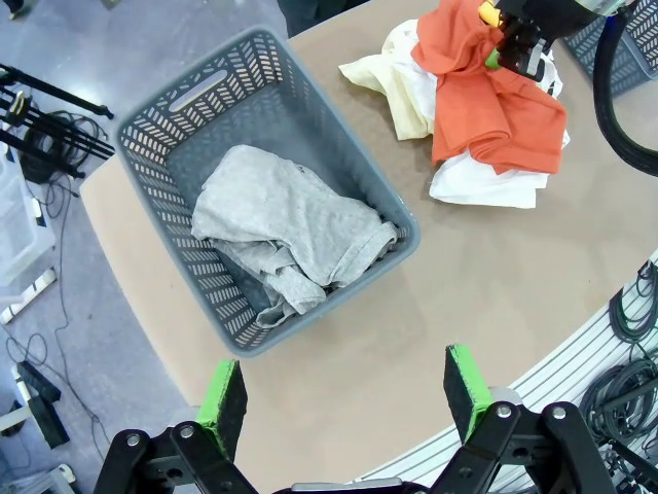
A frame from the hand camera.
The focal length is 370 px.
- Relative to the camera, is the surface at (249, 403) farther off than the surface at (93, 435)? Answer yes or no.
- no
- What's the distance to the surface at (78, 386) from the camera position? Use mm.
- 1357 mm
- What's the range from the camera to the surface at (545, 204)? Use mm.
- 469 mm
